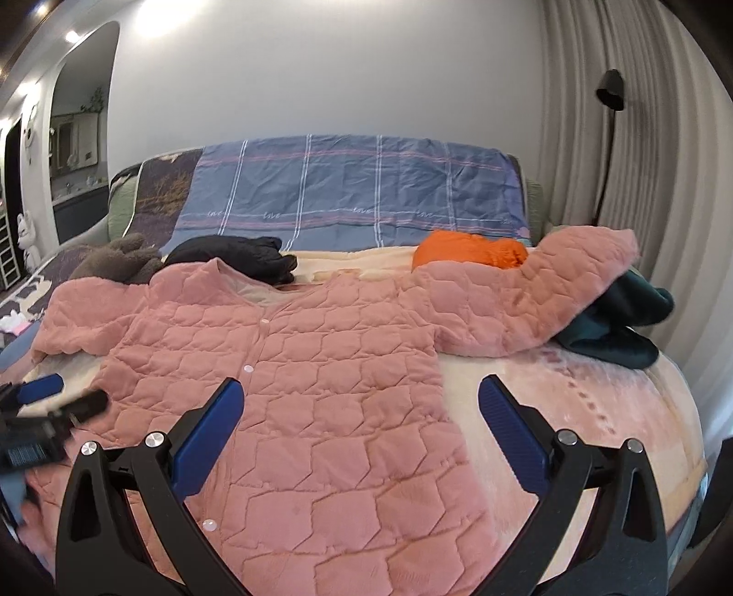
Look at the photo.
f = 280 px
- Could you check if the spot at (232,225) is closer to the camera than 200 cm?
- Yes.
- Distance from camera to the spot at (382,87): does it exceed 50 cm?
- Yes.
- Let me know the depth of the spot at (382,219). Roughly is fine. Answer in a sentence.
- It's 106 cm away.
